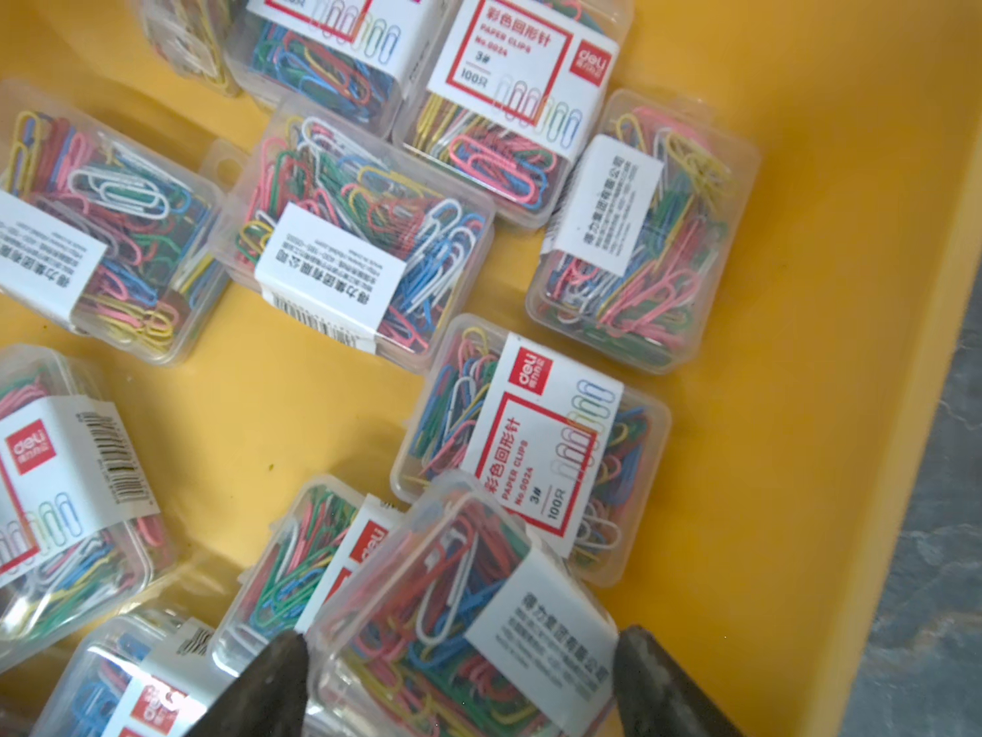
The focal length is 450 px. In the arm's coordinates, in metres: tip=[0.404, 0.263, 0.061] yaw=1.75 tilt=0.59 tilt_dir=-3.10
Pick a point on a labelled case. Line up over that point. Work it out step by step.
Labelled case: pixel (106, 191)
Spot straight below the gripper: (458, 620)
Offset right in the image ≈ -0.097 m
Offset up in the image ≈ 0.105 m
Image right, in the arm's axes = (cos(yaw), sin(yaw)) = (cos(1.75), sin(1.75)) = (-0.178, 0.984)
Image up, in the arm's axes = (-sin(yaw), cos(yaw)) = (-0.984, -0.178)
Move = offset right * image right + offset up * image up = -0.097 * (-0.178, 0.984) + 0.105 * (-0.984, -0.178) = (-0.086, -0.114) m
Target = tip + move = (0.404, 0.263) + (-0.086, -0.114) = (0.318, 0.149) m
Distance to move = sqrt((-0.086)^2 + (-0.114)^2) = 0.143 m
Lined up already (within 0.02 m)? 0.143 >= 0.02, so no
